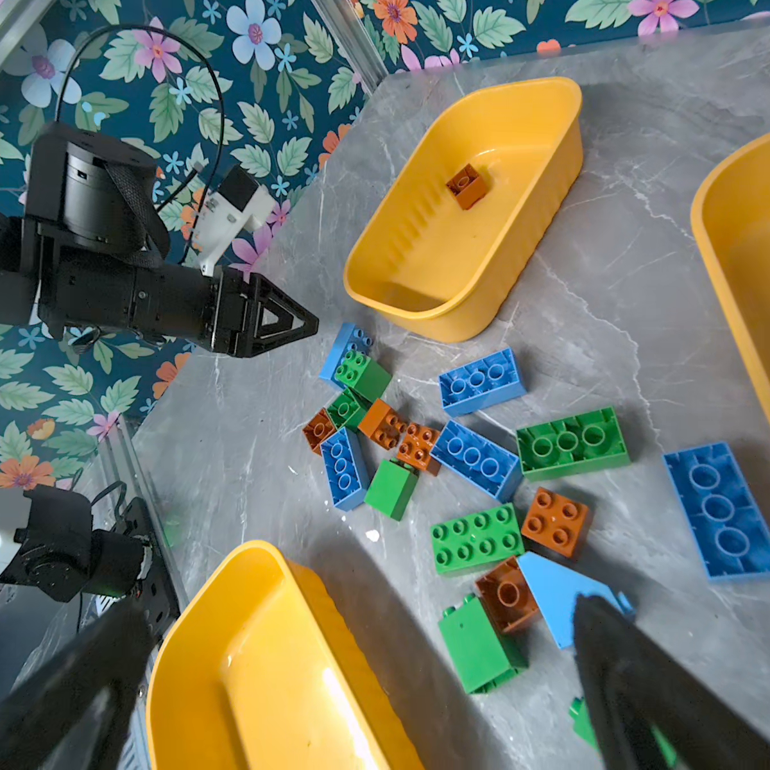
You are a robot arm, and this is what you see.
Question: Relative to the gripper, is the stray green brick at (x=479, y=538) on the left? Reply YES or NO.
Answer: NO

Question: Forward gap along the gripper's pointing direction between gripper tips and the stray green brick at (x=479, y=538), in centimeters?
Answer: 15.1 cm ahead.

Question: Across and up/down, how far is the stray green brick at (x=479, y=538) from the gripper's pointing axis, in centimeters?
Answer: It's 8.7 cm to the right and 13.8 cm down in the gripper's frame.

